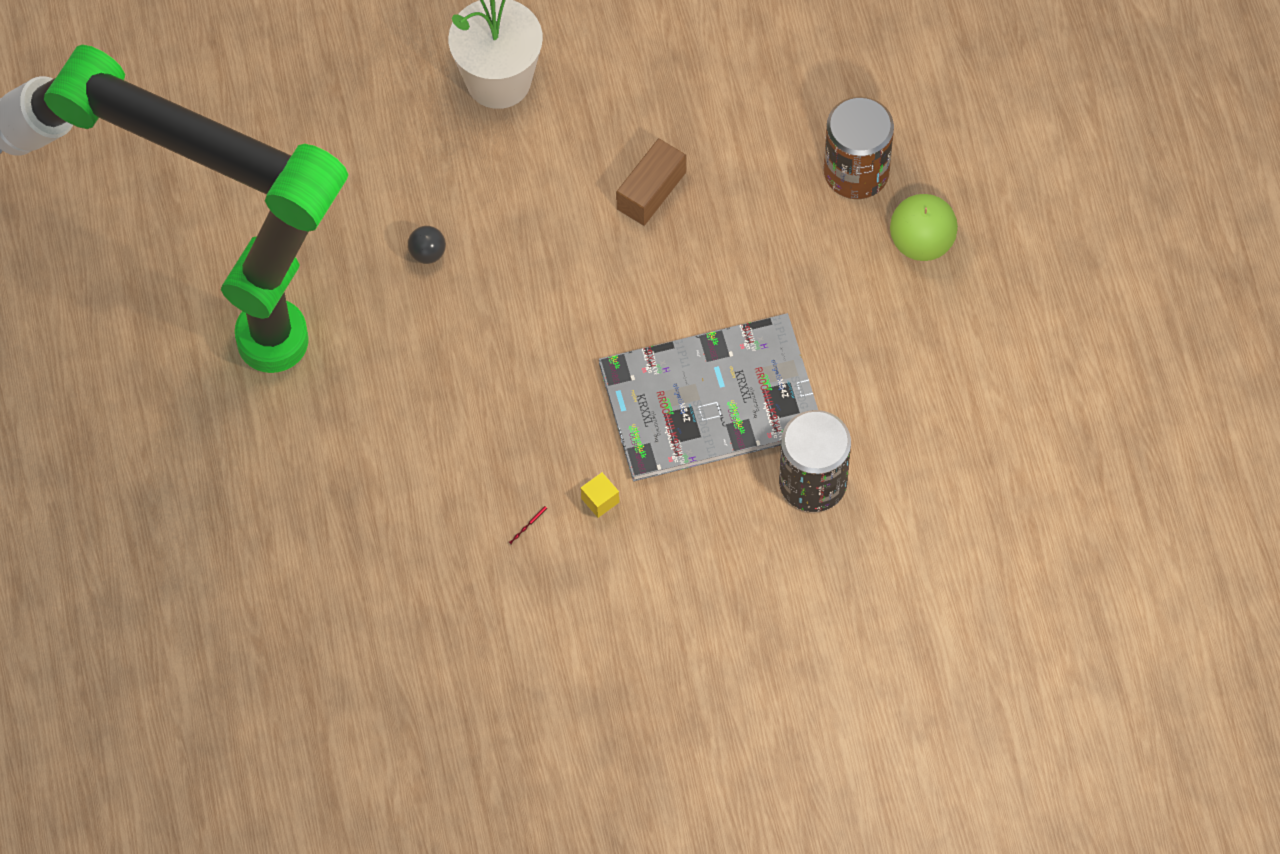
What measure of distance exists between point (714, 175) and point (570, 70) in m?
0.21

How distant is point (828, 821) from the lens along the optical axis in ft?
14.35

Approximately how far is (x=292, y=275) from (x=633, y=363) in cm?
39.2

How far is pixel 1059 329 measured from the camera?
4613 millimetres

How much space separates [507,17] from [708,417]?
1.685 ft

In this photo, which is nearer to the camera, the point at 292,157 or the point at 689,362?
the point at 292,157

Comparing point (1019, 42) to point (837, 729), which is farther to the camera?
point (1019, 42)

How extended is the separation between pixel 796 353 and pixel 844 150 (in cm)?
22.8

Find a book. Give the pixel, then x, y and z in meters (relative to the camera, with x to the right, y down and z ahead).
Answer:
[707,395], at (0.074, -0.034, 4.568)

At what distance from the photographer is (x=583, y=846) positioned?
171.76 inches

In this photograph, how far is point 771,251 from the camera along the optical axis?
465.6 centimetres

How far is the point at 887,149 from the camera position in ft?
15.11

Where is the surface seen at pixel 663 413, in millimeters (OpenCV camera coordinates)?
(26, -15, 4559)

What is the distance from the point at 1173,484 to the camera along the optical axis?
4533 mm

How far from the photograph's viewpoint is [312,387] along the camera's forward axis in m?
4.59

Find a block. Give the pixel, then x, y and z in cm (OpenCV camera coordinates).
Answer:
(651, 182), at (1.3, -27.1, 464.5)

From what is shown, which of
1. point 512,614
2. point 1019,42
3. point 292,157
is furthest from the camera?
point 1019,42

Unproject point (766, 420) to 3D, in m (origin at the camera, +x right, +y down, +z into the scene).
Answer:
(0.138, -0.007, 4.554)

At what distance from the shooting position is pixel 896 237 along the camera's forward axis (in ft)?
15.13
